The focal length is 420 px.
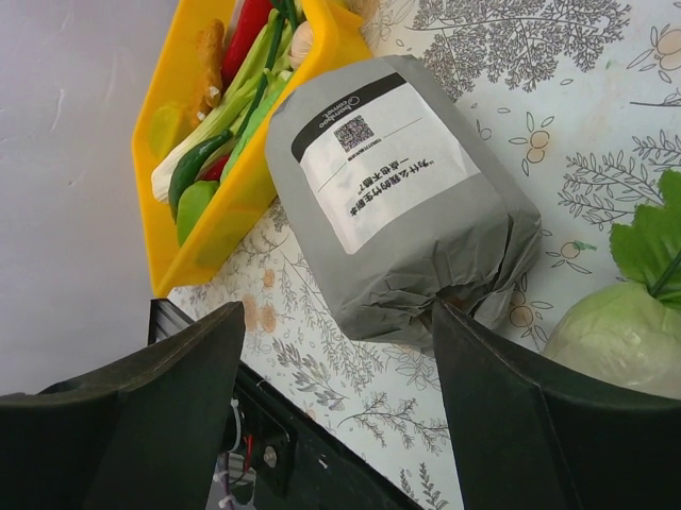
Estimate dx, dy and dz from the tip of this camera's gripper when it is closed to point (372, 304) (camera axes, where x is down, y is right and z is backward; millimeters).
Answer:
(-1, 14, -18)

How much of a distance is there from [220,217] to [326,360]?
0.156 metres

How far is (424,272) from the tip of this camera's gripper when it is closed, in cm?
3.8

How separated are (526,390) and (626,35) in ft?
0.614

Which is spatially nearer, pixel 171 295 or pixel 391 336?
pixel 391 336

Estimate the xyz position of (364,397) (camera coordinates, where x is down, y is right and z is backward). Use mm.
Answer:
(101, 17, -306)

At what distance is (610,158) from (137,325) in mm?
665

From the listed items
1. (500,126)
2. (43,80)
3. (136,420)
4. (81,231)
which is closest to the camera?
(136,420)

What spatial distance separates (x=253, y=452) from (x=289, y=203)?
0.316 metres

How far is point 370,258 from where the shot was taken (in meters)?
0.163

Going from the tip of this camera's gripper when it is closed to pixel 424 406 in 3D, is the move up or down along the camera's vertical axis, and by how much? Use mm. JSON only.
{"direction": "down", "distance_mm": 74}

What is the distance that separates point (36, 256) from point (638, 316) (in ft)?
2.157

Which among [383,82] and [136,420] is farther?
[383,82]

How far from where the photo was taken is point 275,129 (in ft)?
0.690

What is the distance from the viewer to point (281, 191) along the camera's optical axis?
8.37 inches

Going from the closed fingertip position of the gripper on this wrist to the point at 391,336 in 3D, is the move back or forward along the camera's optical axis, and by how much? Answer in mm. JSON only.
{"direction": "forward", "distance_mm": 48}

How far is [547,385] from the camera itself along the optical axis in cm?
7.7

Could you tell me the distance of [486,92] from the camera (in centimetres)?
23.3

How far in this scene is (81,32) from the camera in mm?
540

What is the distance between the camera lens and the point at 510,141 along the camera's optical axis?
8.76 inches

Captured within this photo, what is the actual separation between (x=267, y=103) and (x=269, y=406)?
279 mm

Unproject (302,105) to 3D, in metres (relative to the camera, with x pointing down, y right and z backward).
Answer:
(-0.073, -0.018, -0.199)

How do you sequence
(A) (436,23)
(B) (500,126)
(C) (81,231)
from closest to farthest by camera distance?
(B) (500,126), (A) (436,23), (C) (81,231)

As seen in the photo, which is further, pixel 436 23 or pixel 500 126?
pixel 436 23

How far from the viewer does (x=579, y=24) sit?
7.73 inches

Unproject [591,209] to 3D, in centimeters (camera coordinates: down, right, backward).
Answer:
(-2.3, 11.6, -19.2)

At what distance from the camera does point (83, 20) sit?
1.770ft
